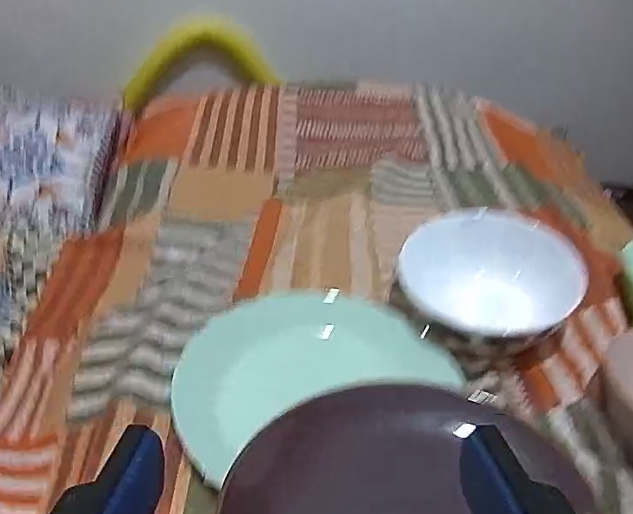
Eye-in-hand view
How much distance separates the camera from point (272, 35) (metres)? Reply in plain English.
Relative to the camera, point (272, 35) sits at a depth of 1.409 m.

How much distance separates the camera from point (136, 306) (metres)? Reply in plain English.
Relative to the camera, point (136, 306) sits at a depth of 0.404 m.

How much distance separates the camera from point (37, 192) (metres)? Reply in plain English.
Relative to the camera, point (37, 192) sits at a depth of 0.572 m.

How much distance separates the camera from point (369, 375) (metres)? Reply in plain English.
Relative to the camera, point (369, 375) sits at a depth of 0.347 m.

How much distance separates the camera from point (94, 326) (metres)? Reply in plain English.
Relative to the camera, point (94, 326) sits at a depth of 0.408 m.

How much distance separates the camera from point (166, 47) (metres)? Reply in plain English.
Relative to the camera, point (166, 47) sits at a depth of 1.329 m.

